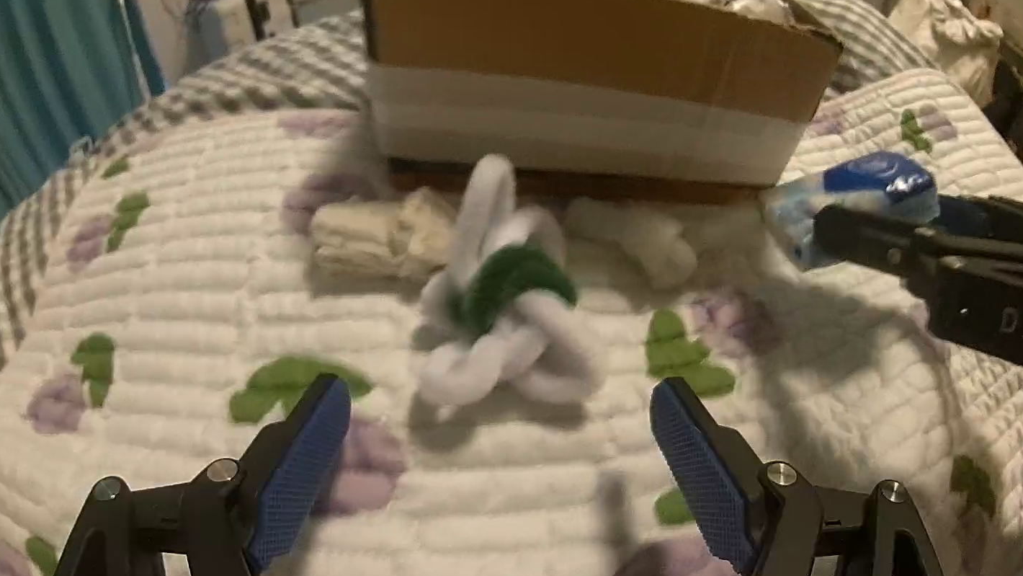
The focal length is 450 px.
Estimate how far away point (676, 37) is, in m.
0.14
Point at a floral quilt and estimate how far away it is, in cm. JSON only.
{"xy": [500, 534], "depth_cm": 11.0}
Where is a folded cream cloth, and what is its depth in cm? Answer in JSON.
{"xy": [377, 236], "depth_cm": 15.9}
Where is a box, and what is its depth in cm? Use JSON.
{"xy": [572, 65], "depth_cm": 15.7}
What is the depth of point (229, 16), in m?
1.09
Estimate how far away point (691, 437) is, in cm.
8.7
